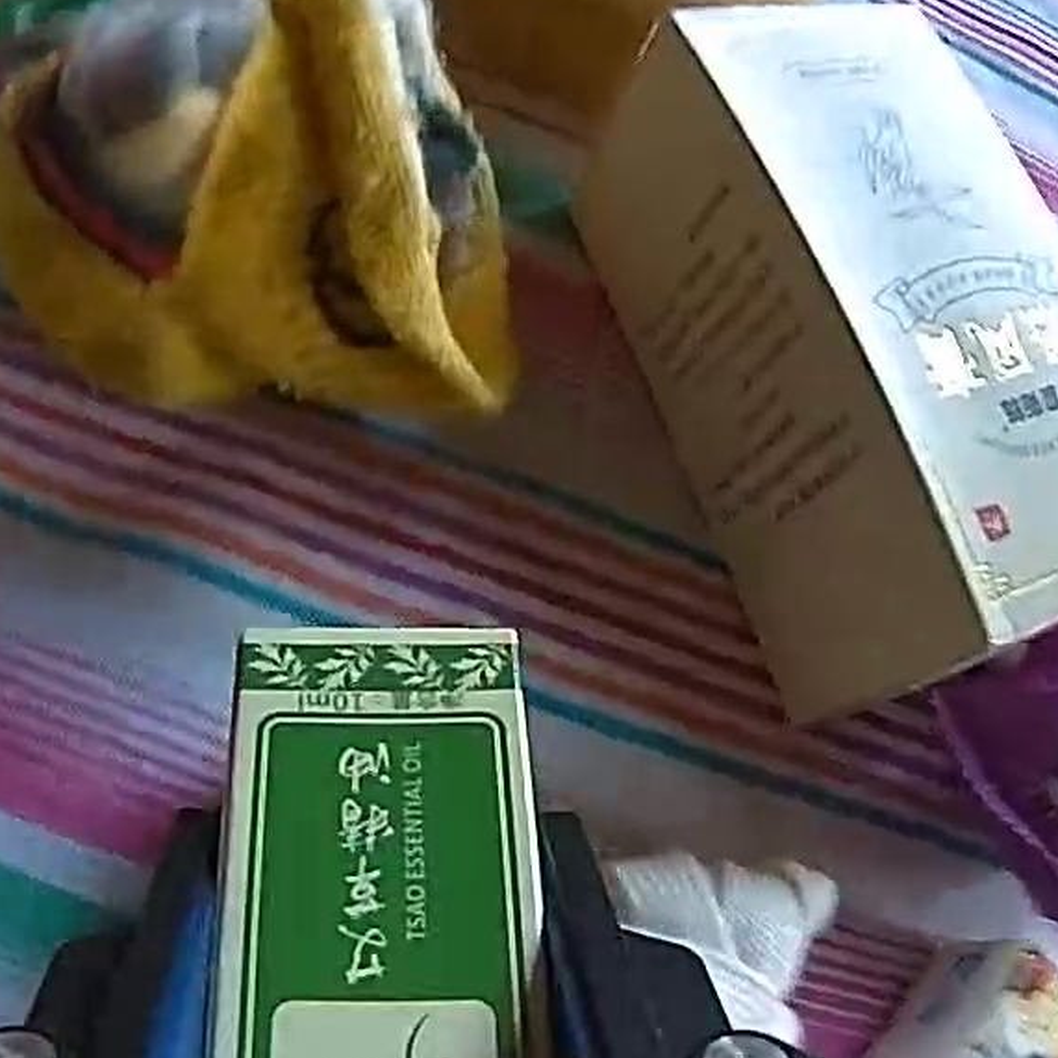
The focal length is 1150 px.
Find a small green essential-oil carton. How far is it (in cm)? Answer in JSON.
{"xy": [384, 1044], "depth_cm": 9.4}
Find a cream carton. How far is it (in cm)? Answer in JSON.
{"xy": [890, 375], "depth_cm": 13.7}
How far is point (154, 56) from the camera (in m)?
0.126
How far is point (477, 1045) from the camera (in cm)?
9.3
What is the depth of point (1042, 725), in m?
0.153
